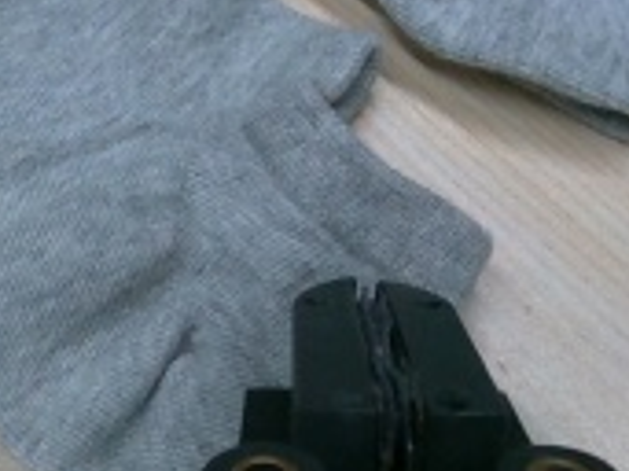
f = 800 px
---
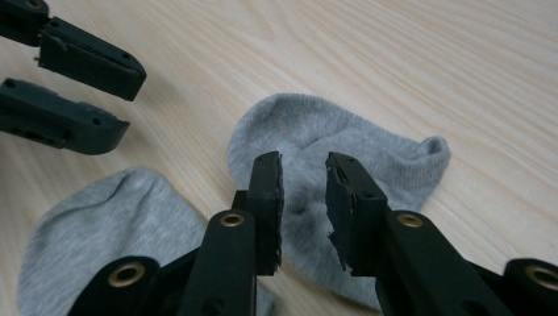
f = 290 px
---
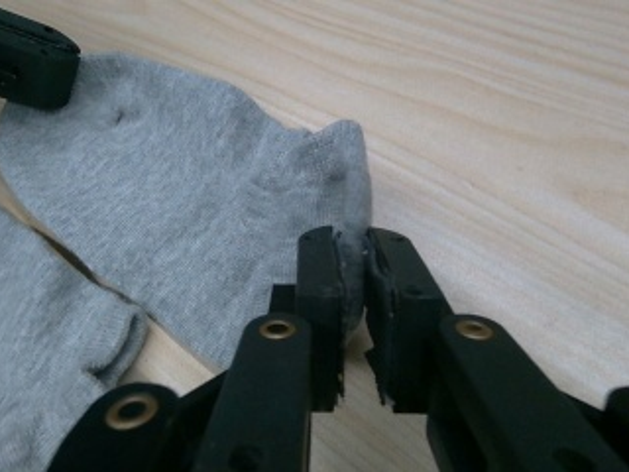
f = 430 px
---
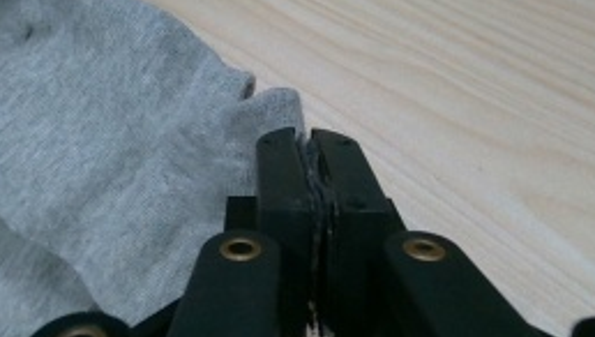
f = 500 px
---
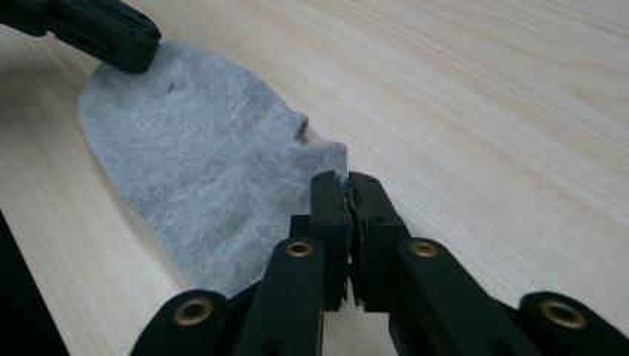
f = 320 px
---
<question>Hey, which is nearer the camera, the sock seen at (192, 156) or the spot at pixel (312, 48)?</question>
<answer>The sock seen at (192, 156)</answer>
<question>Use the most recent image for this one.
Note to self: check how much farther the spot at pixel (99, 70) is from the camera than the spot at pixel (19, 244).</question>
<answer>Roughly 0.026 metres</answer>
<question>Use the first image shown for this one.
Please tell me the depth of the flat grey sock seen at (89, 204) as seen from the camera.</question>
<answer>Roughly 0.107 metres</answer>
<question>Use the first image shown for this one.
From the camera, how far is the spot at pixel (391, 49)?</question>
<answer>Roughly 0.148 metres</answer>
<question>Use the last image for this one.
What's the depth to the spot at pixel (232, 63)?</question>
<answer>Roughly 0.164 metres</answer>
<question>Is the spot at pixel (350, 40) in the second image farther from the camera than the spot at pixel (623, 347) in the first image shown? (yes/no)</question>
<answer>Yes</answer>
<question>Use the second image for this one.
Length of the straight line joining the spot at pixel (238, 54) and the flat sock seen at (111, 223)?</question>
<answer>Roughly 0.124 metres</answer>
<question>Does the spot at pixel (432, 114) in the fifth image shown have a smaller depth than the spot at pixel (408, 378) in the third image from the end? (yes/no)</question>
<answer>No</answer>
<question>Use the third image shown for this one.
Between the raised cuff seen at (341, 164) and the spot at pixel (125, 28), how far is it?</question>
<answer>Roughly 0.158 metres</answer>
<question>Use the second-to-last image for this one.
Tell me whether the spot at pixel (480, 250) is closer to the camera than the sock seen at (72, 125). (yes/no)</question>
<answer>No</answer>
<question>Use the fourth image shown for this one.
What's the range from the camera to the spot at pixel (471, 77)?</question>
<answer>Roughly 0.208 metres</answer>
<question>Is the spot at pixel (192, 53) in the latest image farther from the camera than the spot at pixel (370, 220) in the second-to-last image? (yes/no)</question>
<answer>Yes</answer>
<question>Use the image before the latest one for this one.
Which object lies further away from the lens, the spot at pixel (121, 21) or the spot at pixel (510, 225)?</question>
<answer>The spot at pixel (510, 225)</answer>
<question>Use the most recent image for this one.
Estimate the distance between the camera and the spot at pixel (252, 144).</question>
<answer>Roughly 0.146 metres</answer>
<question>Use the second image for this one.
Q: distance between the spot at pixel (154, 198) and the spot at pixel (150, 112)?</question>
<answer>Roughly 0.057 metres</answer>
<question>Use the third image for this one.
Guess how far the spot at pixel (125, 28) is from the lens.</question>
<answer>Roughly 0.202 metres</answer>
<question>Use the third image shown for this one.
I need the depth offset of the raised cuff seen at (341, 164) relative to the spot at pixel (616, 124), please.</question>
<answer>Roughly -0.033 metres</answer>
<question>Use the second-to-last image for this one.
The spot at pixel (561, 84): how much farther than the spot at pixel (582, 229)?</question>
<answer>Roughly 0.029 metres</answer>
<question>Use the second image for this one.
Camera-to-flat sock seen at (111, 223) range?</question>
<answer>Roughly 0.132 metres</answer>
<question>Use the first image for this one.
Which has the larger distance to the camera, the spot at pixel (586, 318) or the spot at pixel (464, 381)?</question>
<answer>The spot at pixel (586, 318)</answer>
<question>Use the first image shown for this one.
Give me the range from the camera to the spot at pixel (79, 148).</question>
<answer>Roughly 0.118 metres</answer>
